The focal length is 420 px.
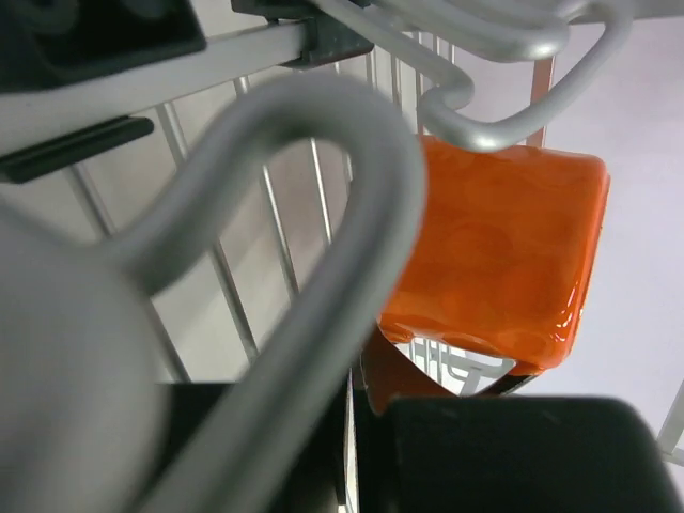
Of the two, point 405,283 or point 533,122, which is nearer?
point 533,122

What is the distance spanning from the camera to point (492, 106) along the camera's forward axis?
0.293 metres

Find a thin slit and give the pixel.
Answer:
[351, 449]

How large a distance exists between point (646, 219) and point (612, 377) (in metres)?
0.289

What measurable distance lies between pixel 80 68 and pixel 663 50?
300 mm

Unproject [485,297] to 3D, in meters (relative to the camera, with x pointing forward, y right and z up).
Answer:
(0.138, 0.046, -0.013)

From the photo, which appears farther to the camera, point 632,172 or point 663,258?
point 663,258

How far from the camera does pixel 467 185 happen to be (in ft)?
0.473

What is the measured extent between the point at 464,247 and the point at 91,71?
4.67 inches

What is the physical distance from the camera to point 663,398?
50.6 centimetres

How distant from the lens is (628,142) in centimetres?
28.2

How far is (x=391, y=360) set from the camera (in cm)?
9.5

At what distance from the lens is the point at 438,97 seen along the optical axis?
0.058 metres

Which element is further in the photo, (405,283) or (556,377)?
(556,377)

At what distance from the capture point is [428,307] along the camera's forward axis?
141 mm

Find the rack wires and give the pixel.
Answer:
(321, 214)

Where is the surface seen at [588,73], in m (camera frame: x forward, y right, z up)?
(0.066, 0.038, 0.029)

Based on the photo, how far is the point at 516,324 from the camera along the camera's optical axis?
0.443 ft

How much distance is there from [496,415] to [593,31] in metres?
0.285
